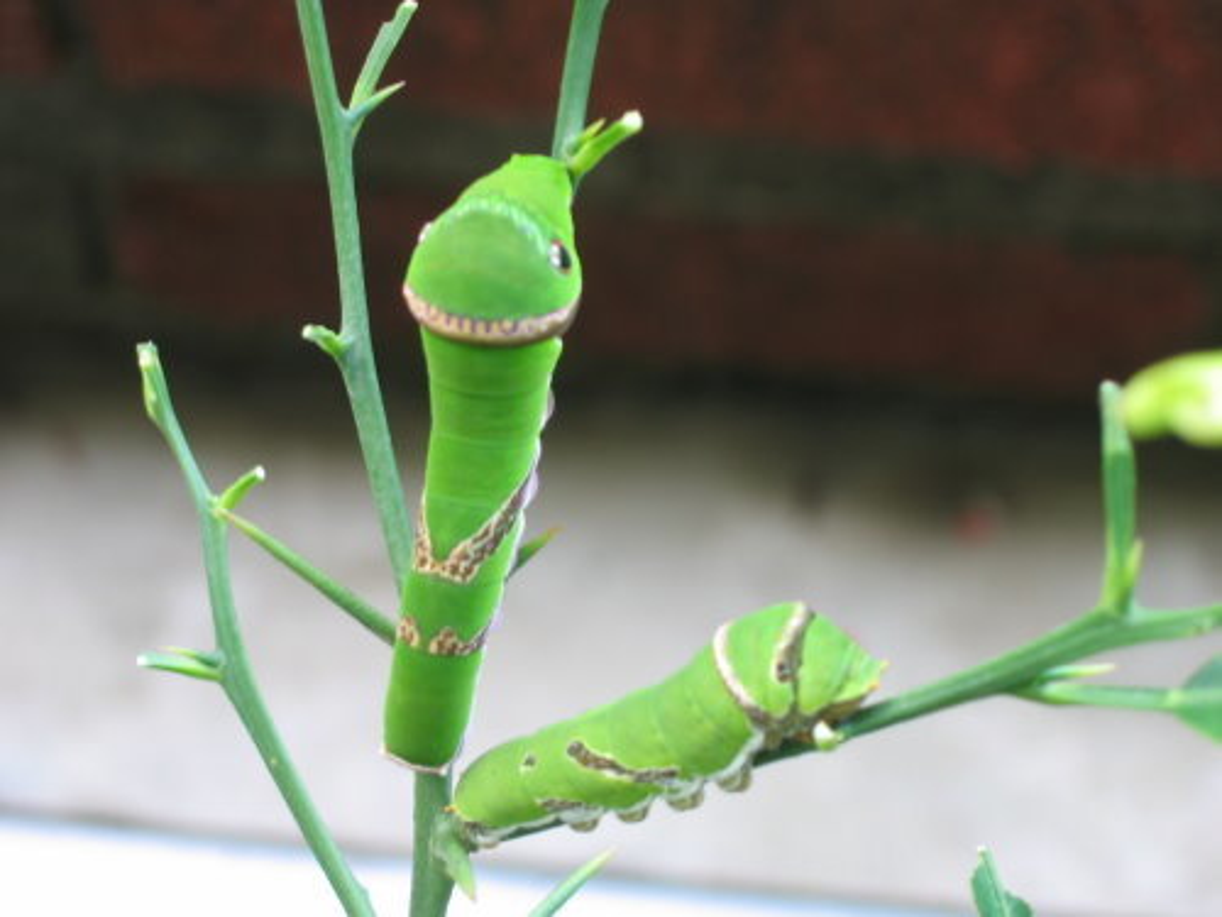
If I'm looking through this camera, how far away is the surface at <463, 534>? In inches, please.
roughly 6.7 inches
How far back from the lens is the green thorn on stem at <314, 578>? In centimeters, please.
roughly 17.4 centimeters
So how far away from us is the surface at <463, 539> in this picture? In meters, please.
roughly 0.171 meters
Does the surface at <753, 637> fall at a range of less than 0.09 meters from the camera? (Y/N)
N
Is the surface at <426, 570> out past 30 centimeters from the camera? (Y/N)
N
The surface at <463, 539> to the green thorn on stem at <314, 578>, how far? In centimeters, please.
roughly 1.1 centimeters
